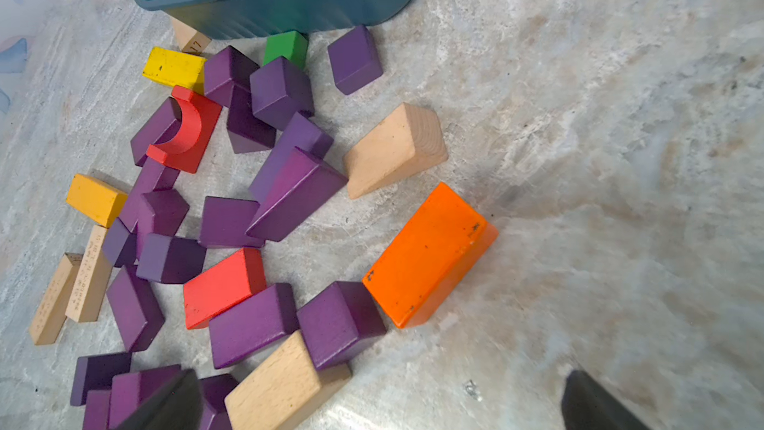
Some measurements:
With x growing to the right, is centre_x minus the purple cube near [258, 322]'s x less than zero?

no

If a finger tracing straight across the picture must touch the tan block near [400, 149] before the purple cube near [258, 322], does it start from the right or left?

right

